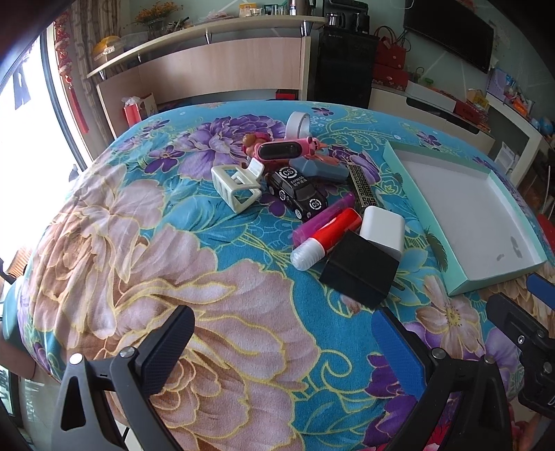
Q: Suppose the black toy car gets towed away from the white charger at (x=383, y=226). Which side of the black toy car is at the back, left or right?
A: right
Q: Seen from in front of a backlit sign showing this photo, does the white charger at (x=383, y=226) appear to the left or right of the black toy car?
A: right
